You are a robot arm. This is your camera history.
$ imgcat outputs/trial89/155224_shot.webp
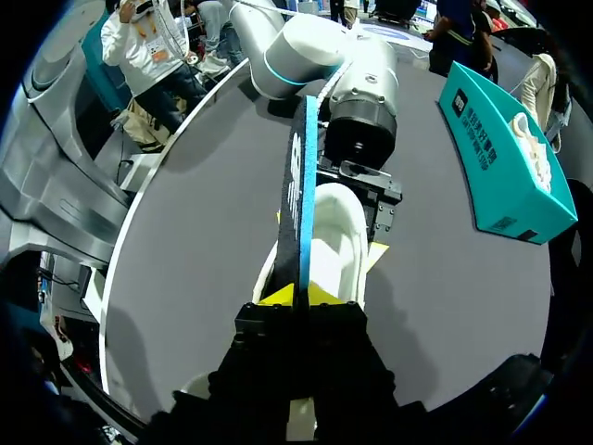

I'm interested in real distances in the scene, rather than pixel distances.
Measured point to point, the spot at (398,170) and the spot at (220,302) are 32.2 cm apart.
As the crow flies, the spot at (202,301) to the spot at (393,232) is 26.8 cm.
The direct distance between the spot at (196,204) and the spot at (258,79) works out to 24.0 cm.
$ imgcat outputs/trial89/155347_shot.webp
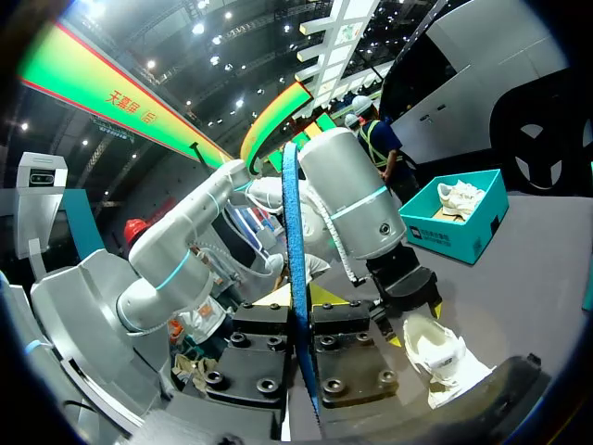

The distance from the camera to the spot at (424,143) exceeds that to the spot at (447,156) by 34.6 cm.
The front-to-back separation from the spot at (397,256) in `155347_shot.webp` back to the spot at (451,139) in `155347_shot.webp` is 142.3 cm.
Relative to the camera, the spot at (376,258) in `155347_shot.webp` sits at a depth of 26.3 cm.
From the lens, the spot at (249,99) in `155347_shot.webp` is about 605.4 cm away.
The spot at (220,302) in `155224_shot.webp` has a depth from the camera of 21.5 cm.
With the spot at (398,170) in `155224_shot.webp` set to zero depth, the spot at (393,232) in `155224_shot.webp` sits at -4.2 cm.
